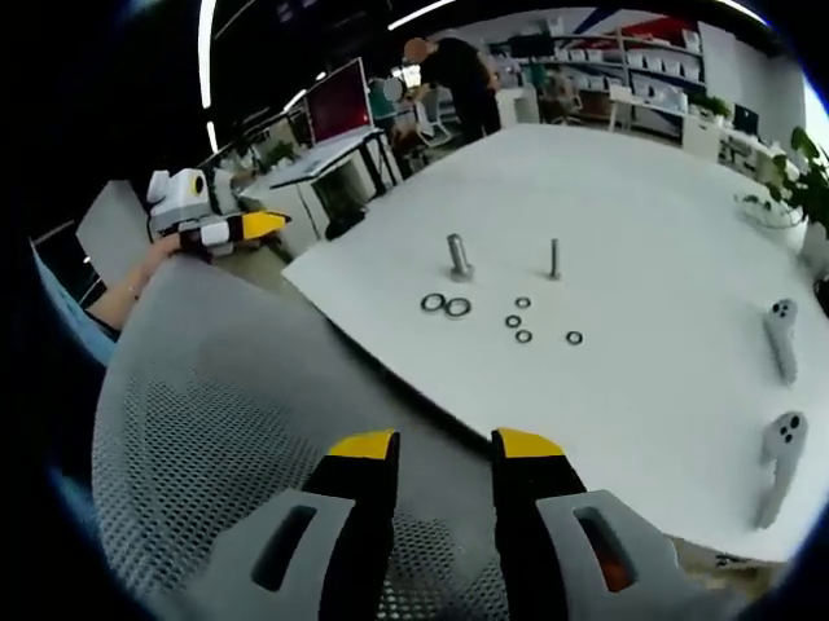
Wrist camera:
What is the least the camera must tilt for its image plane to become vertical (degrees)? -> approx. 43 degrees
